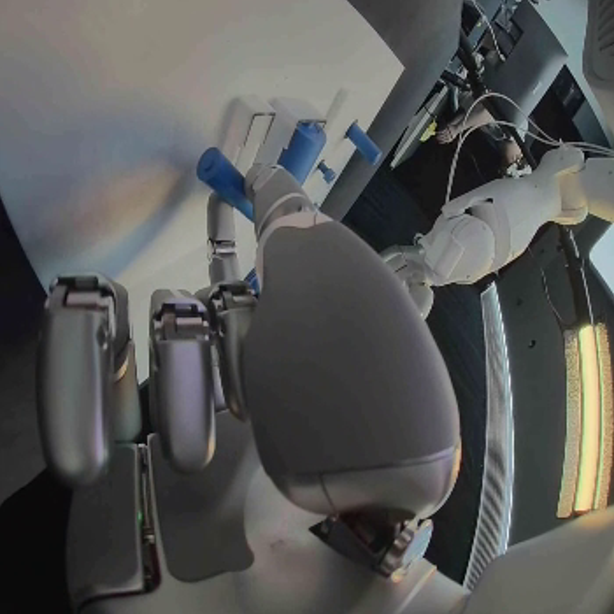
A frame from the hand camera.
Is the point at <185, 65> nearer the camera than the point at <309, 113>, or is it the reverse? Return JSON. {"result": "point at <185, 65>"}
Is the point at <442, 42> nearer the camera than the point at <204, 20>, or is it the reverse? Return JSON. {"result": "point at <204, 20>"}
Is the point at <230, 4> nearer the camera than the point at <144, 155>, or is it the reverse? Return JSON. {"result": "point at <230, 4>"}
